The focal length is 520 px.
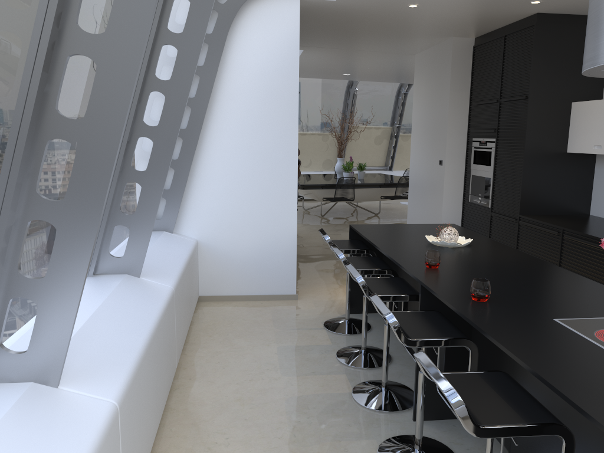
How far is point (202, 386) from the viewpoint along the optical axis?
11.4 ft

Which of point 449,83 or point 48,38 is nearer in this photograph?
point 48,38

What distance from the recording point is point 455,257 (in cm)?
354

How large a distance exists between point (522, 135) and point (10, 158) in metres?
5.05

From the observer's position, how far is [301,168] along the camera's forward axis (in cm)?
1371

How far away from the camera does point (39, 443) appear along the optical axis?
1649 millimetres

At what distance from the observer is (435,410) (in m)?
3.09

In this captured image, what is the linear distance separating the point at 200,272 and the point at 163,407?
223 centimetres

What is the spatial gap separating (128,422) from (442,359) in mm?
1634

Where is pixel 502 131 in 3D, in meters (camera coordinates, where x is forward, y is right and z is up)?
(5.93, 2.28, 1.07)

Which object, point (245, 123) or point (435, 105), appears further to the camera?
point (435, 105)

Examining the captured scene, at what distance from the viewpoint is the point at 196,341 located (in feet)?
13.9

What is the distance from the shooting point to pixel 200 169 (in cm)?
503

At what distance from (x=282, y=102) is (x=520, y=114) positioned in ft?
8.42

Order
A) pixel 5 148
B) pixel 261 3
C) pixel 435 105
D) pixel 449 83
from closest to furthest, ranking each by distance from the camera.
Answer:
pixel 5 148 < pixel 261 3 < pixel 449 83 < pixel 435 105

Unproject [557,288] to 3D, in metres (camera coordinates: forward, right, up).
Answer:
(2.84, 1.39, -0.34)

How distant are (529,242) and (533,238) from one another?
0.26 feet

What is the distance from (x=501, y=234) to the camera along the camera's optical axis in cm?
596

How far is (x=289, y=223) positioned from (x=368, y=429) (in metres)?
2.56

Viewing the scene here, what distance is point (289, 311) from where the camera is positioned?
16.3ft

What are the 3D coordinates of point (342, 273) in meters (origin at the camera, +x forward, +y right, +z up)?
(6.40, 0.49, -0.57)

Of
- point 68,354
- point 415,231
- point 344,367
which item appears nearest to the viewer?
point 68,354

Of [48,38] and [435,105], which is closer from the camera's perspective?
[48,38]
